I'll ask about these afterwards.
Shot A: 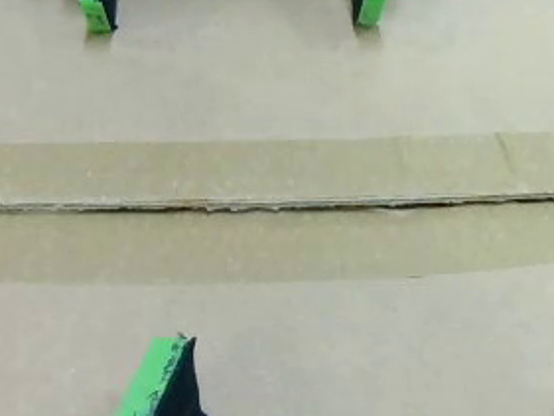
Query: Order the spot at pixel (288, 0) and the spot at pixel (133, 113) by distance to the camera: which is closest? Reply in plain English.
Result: I'd say the spot at pixel (133, 113).
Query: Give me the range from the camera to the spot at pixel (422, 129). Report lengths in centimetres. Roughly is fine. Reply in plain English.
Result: Estimated at 21 cm.
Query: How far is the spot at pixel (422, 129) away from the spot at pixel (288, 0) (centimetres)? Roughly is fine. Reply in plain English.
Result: Around 8 cm.
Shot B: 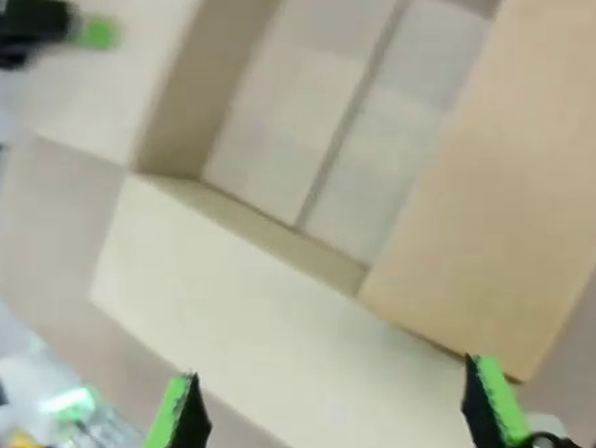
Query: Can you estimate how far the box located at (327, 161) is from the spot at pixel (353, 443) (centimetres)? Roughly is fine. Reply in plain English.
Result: About 24 cm.
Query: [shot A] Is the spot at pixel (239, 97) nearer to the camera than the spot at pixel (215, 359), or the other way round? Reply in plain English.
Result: The spot at pixel (215, 359) is nearer.
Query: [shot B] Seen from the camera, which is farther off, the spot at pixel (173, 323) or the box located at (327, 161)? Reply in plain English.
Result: Farther: the box located at (327, 161)
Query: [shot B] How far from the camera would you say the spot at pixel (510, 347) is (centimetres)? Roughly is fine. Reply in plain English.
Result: Roughly 27 cm from the viewpoint.
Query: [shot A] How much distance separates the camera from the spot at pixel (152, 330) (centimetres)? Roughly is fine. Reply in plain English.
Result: About 16 cm from the camera.
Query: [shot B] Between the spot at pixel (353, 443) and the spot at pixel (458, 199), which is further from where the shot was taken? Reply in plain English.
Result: I think the spot at pixel (353, 443).
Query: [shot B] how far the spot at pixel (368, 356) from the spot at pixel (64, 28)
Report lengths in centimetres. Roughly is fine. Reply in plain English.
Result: approx 33 cm
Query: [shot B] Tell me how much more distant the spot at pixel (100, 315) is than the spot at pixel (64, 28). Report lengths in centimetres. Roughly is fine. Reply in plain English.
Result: Looks like 23 cm.
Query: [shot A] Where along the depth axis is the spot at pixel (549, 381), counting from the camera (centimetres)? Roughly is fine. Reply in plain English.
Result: Maybe 16 cm.
